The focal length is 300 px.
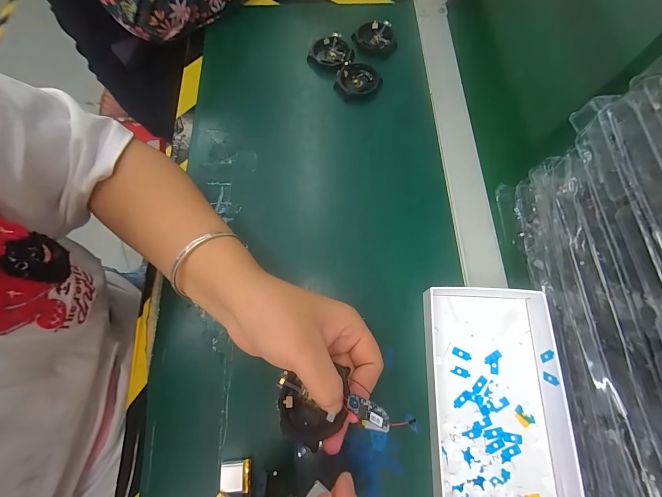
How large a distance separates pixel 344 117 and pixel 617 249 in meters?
0.282

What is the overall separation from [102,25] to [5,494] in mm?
584

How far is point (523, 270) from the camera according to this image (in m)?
0.294

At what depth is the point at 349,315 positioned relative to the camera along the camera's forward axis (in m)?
0.213

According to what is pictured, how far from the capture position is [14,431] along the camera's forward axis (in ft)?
0.644

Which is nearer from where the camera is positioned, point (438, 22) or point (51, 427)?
point (51, 427)

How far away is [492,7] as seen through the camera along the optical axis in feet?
2.508

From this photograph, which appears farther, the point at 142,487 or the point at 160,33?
the point at 160,33

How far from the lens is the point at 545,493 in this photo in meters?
0.228

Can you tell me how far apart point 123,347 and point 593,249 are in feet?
1.417

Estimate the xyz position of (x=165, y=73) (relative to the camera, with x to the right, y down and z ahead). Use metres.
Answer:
(-0.292, -0.308, 0.522)

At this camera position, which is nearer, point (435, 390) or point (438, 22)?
point (435, 390)

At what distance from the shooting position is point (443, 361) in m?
0.260

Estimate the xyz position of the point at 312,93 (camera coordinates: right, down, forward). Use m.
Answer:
(-0.023, -0.187, 0.358)

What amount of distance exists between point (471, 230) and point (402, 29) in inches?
11.55

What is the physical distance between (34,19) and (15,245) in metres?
1.886

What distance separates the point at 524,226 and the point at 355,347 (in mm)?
221

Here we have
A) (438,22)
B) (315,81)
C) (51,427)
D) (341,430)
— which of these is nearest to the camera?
(341,430)

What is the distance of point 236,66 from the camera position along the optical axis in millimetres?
405

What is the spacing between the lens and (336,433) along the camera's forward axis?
0.620 ft

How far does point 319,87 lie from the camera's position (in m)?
0.362

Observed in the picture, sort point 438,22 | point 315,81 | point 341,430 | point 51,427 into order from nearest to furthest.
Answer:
point 341,430
point 51,427
point 315,81
point 438,22

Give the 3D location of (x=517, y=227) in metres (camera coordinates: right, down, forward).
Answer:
(0.193, -0.022, 0.307)
